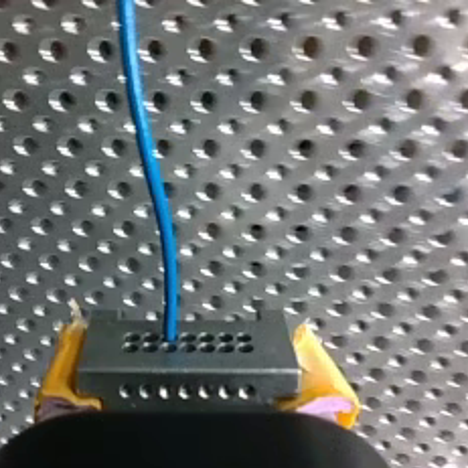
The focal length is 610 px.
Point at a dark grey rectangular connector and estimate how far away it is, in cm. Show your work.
Location: (227, 367)
Edge pixels: (79, 361), (296, 359)
Size in pixels = √((296 − 79)² + (361 − 359)²) = 217 px
Real size ≈ 4.3 cm
Depth = focal length × real size / size in pixels = 610 × 4.3 / 217 = 12.1 cm
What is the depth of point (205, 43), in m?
0.24
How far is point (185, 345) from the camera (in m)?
0.13
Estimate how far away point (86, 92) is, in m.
0.25
